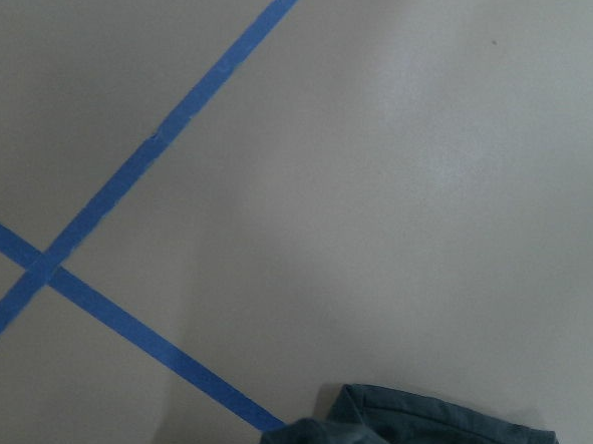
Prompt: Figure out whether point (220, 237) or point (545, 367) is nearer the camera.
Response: Point (220, 237)

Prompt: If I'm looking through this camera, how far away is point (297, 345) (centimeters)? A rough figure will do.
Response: 25 cm

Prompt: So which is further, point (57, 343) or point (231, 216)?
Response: Point (231, 216)

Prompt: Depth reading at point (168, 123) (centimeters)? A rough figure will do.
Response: 24 cm

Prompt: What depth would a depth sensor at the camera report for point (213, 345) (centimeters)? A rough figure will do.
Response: 24 cm

